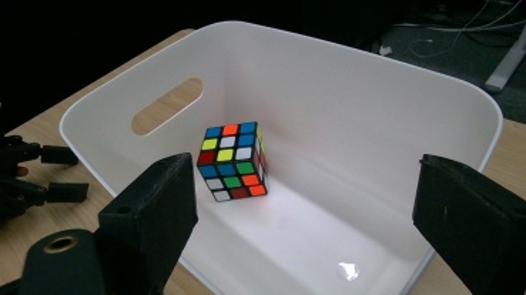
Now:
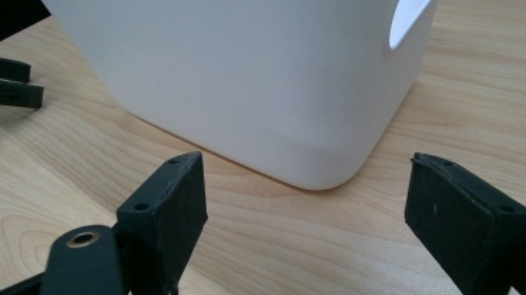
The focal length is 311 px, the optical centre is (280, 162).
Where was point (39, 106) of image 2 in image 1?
[83, 199]
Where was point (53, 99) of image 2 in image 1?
[96, 191]
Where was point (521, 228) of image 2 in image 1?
on the gripper
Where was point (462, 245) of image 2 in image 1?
on the gripper
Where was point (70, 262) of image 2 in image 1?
on the gripper
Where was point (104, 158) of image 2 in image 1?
hidden
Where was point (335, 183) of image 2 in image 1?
out of view
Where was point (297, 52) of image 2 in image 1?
out of view
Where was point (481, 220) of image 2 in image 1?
on the gripper
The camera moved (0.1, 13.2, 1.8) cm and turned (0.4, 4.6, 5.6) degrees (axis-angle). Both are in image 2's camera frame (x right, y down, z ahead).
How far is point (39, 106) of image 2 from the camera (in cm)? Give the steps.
In image 1: (83, 199)
Lens distortion: small
With the camera's turn undone = (83, 199) rotated by (-0.4, -4.6, -5.6) degrees = (51, 225)
Disparity in y = 225 - 106 = 119 px
Pixels from centre = 225 - 162 = 63 px
Depth = (focal length * move down - pixels from centre * move ahead) / disparity = (311 * 13.2 - 63 * 1.8) / 119 = (4105.2 - 113.4) / 119 = 3991.8 / 119 = 33.5 cm
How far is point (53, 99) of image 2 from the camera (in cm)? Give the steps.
In image 1: (96, 191)
Lens distortion: small
With the camera's turn undone = (96, 191) rotated by (-0.4, -4.6, -5.6) degrees = (64, 215)
Disparity in y = 215 - 99 = 116 px
Pixels from centre = 215 - 162 = 53 px
Depth = (focal length * move down - pixels from centre * move ahead) / disparity = (311 * 13.2 - 53 * 1.8) / 116 = (4105.2 - 95.4) / 116 = 4009.8 / 116 = 34.6 cm
